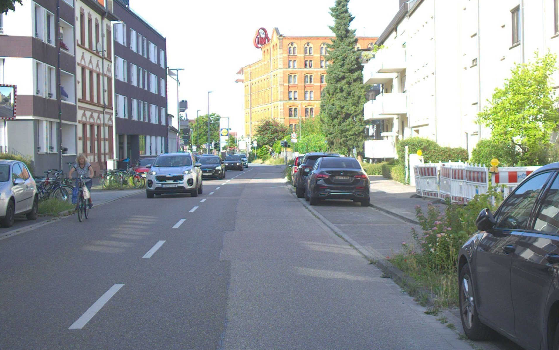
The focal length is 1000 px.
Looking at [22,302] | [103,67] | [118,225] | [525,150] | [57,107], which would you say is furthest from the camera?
[103,67]

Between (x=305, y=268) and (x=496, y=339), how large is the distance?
574cm

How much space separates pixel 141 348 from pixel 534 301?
130 inches

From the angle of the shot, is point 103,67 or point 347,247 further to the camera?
point 103,67

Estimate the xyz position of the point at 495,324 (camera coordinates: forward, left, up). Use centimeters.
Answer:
(734, -157, -108)

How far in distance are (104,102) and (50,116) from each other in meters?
14.8

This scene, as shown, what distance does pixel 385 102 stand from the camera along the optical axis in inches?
2726

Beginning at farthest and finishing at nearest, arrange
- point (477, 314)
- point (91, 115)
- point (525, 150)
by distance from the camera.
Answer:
point (91, 115)
point (525, 150)
point (477, 314)

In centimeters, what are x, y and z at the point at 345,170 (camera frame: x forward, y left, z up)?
(2936, -193, 13)

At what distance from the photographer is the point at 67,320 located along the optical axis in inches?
367

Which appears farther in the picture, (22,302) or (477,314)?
(22,302)

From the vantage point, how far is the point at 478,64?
137 feet

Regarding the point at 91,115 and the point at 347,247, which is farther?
the point at 91,115

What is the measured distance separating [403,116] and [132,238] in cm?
5225

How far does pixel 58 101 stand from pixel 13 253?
124 feet

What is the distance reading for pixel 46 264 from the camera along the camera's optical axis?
14.2 m

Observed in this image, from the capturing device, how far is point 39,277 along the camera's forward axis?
1267 cm

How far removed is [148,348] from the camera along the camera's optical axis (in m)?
7.99

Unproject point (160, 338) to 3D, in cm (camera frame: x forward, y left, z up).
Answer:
(830, 98, -134)

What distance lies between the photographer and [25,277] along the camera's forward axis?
41.7ft

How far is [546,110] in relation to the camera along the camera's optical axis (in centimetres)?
2724

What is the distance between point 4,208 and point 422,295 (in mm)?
13181

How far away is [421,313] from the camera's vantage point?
968 cm
